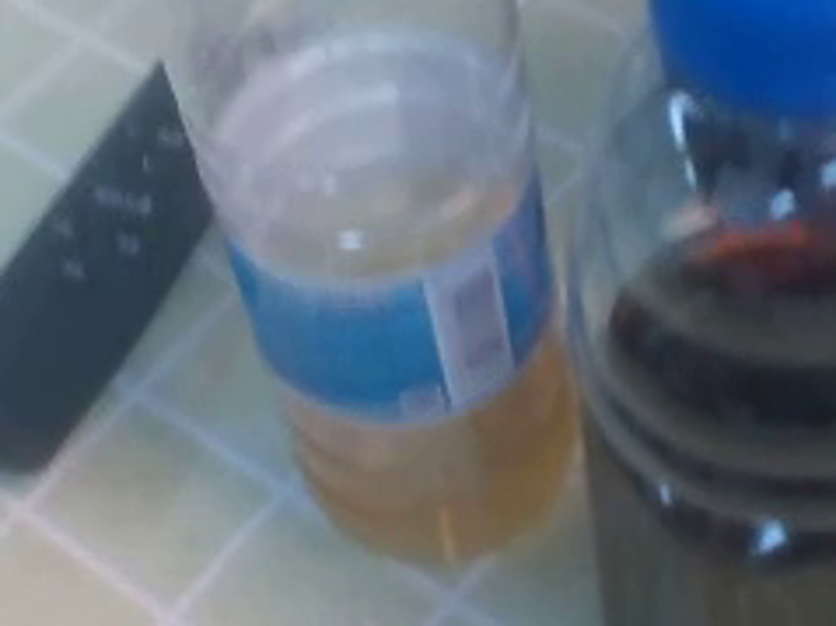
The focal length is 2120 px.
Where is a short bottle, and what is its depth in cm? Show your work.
Location: (344, 15)
Edge pixels: (175, 84), (514, 35)
Apparent size = sqrt((514 - 175)^2 + (84 - 35)^2) = 343 px
True size ≈ 6.0 cm
Depth = focal length * true size / apparent size = 2120 * 6.0 / 343 = 37.1 cm
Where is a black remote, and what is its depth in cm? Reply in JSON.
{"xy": [82, 292], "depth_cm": 53.0}
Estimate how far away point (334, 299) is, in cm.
39.0
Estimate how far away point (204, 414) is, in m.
0.508
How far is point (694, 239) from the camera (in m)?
0.310
